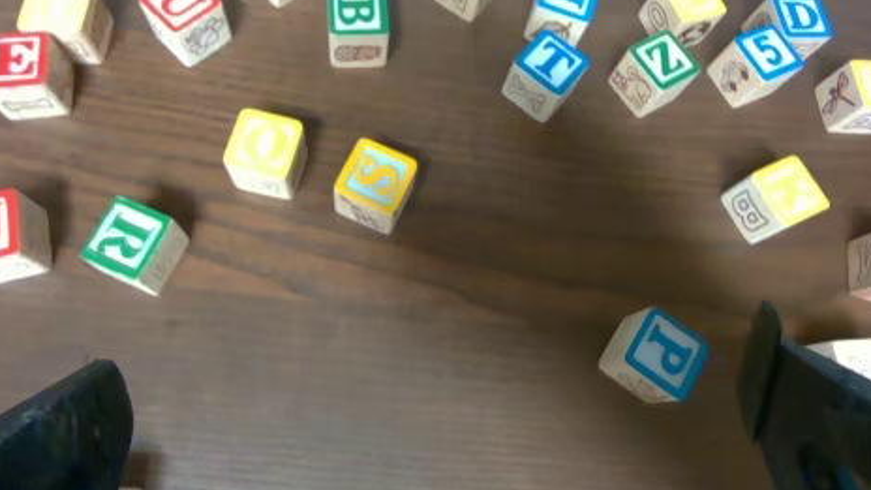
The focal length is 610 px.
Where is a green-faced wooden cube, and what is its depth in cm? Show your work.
Position in the image: (137, 243)
Endpoints: (97, 225), (175, 264)
Apparent span = sqrt((175 - 97)^2 + (264 - 225)^2) = 87 px
Actual span: about 3.6 cm
Distance from the camera = focal length * actual span / apparent span = 610 * 3.6 / 87 = 25.2 cm
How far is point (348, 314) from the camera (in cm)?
28.3
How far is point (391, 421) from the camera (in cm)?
26.7
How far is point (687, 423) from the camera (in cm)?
28.0
